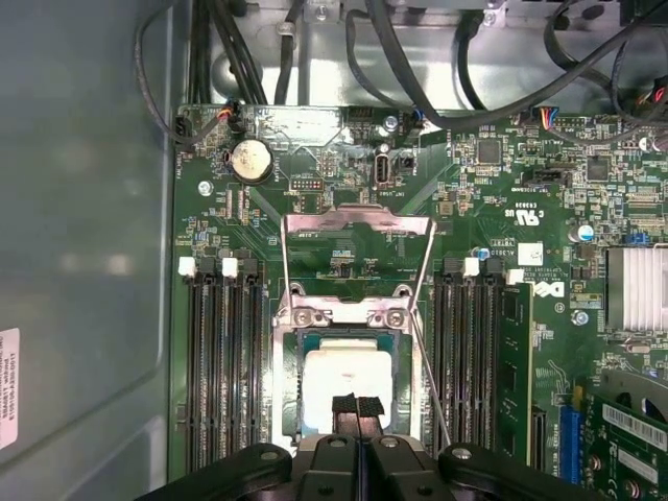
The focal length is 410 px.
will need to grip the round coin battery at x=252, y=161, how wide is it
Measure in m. 0.024 meters
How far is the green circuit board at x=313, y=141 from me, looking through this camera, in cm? 21.5 centimeters
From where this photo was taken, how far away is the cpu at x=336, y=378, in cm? 20.5 centimeters
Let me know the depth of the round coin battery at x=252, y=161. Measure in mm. 208 millimeters
